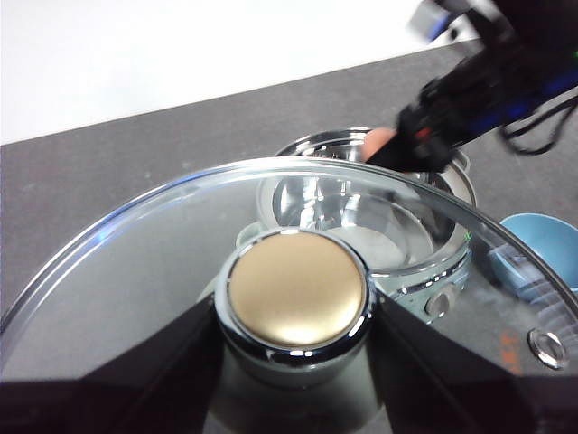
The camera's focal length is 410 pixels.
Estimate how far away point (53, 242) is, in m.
0.601
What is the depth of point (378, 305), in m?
0.113
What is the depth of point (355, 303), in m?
0.097
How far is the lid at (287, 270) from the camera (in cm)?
16.7
